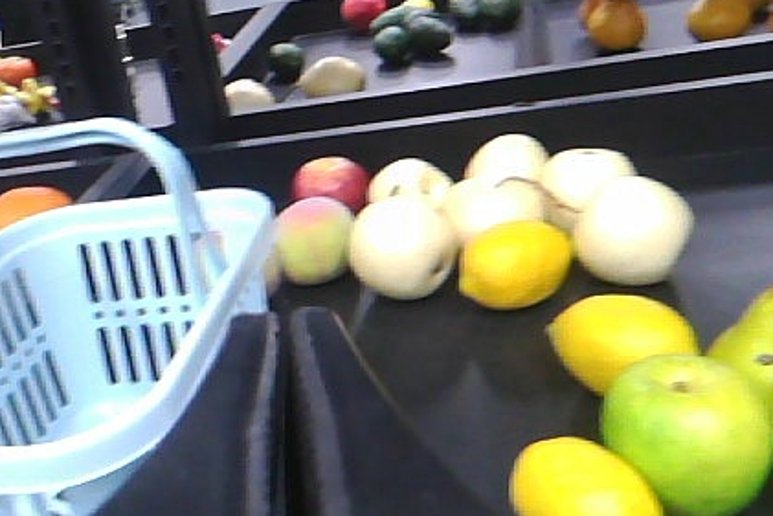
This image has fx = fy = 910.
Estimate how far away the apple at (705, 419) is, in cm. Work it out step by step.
Physical size ≈ 6.7 cm
Endpoints: (645, 474), (746, 384)
Size in the image = √((746 − 645)² + (474 − 384)²) = 135 px
Distance = focal length × physical size ÷ size in the image = 910 × 6.7 ÷ 135 = 45.2 cm
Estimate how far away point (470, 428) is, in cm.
56.3
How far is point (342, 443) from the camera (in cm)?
8.4
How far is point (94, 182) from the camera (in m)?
1.038
